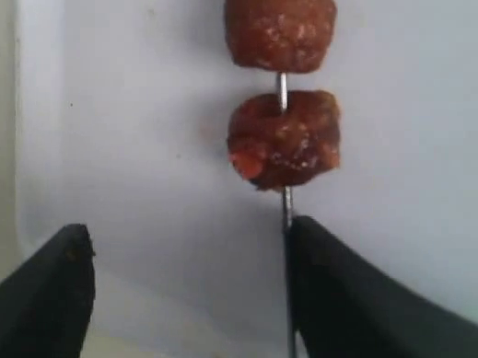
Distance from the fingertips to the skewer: 1.8 inches.
